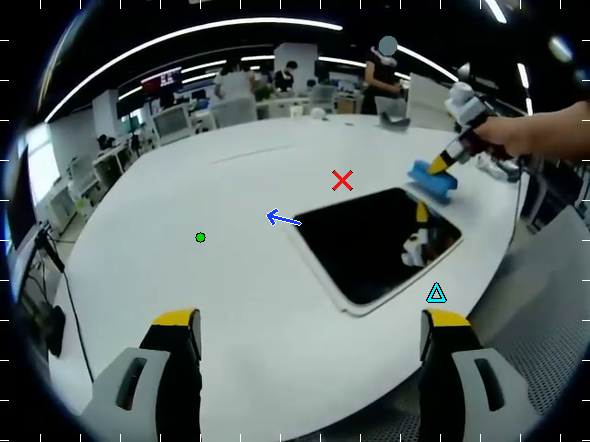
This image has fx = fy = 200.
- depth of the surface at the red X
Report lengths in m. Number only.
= 0.390
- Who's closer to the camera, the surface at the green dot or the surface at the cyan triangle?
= surface at the cyan triangle
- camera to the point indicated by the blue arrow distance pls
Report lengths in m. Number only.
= 0.301
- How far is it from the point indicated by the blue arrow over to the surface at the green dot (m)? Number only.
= 0.112
